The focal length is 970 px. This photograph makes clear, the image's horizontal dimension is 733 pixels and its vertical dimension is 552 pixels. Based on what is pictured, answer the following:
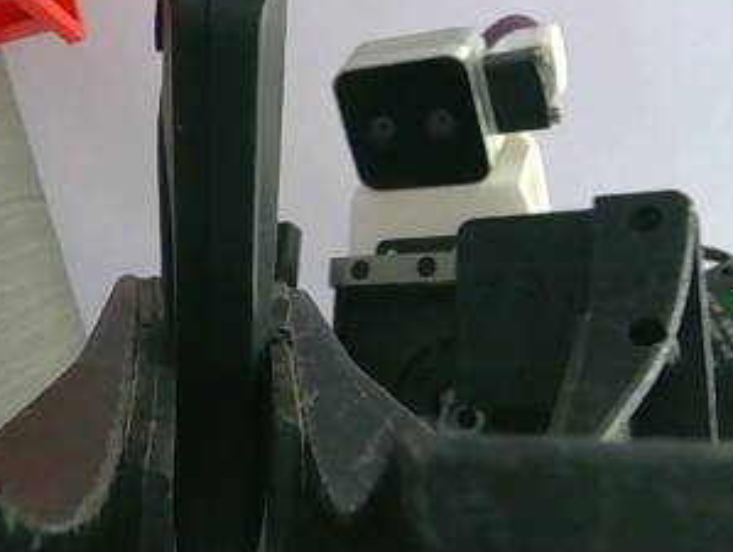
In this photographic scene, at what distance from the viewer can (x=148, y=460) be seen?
0.084 meters

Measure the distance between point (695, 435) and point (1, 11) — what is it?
0.525m

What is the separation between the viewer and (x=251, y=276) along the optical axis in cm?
10.4

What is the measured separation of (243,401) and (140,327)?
17 millimetres

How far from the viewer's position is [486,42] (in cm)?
28.4

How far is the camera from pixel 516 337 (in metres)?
0.251

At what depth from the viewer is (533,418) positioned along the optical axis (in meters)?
0.246

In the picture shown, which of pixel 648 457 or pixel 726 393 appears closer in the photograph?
pixel 648 457

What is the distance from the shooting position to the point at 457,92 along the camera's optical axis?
27.5 cm

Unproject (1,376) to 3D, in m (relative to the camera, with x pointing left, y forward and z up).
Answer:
(0.219, 0.562, -0.061)

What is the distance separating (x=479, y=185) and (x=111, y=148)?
551mm

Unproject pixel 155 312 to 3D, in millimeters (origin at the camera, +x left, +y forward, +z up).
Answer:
(28, 125, -5)

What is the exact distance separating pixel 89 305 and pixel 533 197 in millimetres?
564

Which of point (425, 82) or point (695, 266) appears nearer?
point (695, 266)

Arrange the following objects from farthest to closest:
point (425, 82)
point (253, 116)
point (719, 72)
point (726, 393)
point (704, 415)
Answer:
point (719, 72) > point (726, 393) > point (425, 82) > point (704, 415) > point (253, 116)

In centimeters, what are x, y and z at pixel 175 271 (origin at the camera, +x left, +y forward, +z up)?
(2.1, 10.3, 0.1)

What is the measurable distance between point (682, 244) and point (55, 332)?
55.0 cm

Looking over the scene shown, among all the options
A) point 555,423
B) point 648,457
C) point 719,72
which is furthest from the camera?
point 719,72

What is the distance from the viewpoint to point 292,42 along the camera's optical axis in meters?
0.782

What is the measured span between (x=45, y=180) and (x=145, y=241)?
99mm

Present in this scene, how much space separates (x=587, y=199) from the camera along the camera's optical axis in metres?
0.806

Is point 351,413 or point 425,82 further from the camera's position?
point 425,82

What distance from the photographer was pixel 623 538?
0.035m
